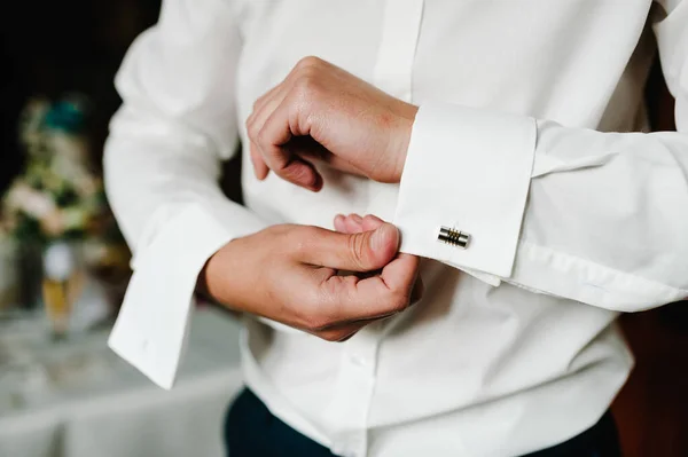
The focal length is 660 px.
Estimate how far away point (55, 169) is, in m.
1.643
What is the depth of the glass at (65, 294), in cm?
156.4
